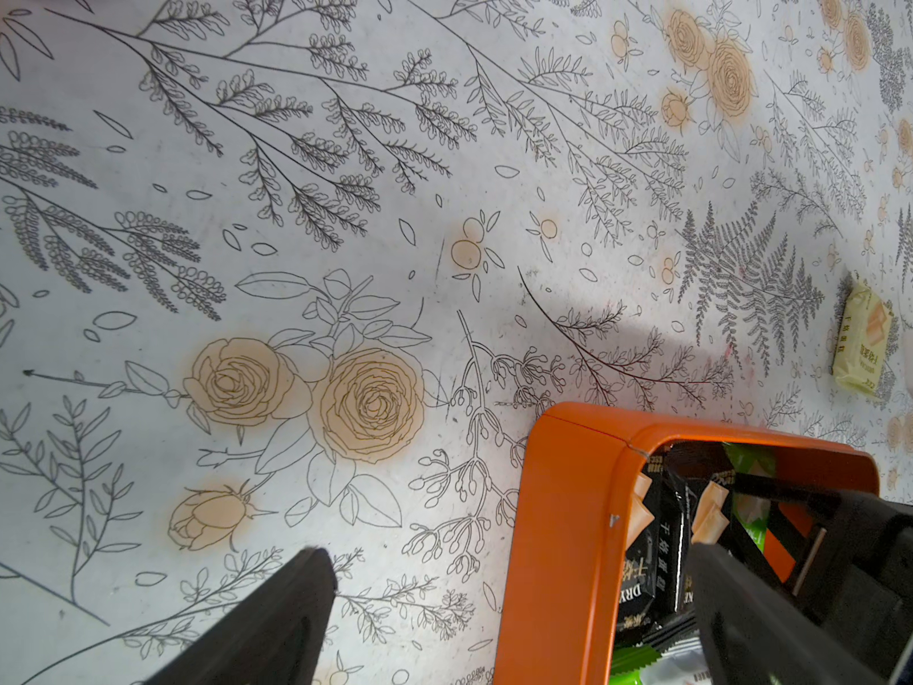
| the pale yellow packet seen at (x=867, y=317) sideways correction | 27.4 centimetres right |
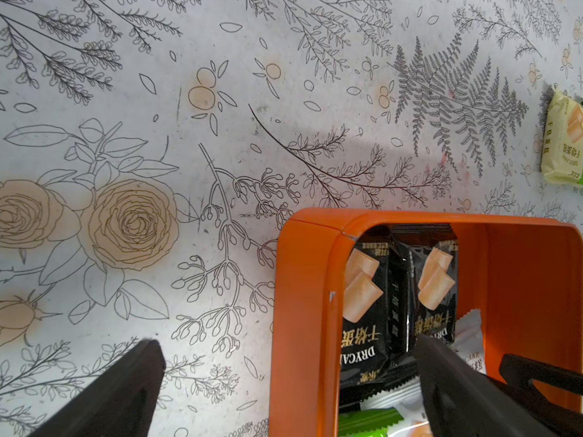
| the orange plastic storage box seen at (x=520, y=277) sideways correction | 17.6 centimetres right |
